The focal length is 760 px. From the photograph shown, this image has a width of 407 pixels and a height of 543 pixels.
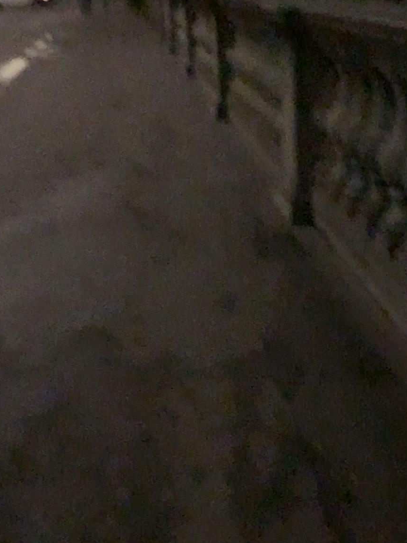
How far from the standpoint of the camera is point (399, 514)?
1.82m

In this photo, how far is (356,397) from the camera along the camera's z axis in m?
2.31

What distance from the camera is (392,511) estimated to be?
72.0 inches

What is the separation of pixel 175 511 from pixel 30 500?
391 millimetres

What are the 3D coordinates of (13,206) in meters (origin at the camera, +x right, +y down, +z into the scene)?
(-1.16, -0.40, 4.60)

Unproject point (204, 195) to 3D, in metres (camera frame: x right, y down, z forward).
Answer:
(0.01, -0.45, 4.47)

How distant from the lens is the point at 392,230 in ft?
9.41

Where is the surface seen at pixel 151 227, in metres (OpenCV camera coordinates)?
(-0.28, -0.23, 4.02)

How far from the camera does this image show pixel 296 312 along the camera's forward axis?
9.48 ft

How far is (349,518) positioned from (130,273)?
1.84 meters

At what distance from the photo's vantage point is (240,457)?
6.83 feet

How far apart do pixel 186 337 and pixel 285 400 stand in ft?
1.87

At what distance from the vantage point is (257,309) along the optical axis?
2955 mm

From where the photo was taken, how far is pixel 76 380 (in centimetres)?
255

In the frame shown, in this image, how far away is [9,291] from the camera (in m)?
3.34
